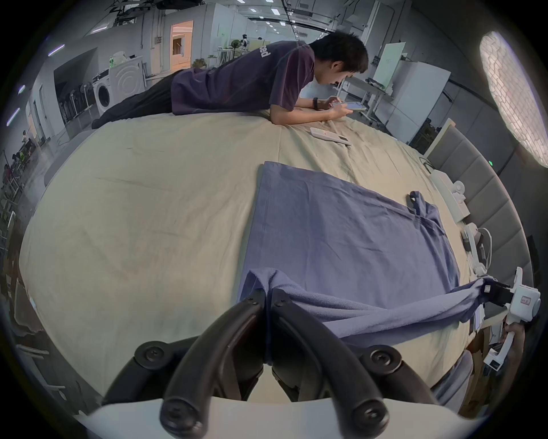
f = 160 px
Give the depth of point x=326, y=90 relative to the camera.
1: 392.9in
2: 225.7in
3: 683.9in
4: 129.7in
4
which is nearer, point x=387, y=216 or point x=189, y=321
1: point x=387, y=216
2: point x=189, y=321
2
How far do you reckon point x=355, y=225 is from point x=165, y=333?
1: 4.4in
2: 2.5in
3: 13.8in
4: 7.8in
3
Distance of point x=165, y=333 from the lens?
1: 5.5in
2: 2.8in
1
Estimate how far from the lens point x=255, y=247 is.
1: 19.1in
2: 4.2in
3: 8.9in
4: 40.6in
3
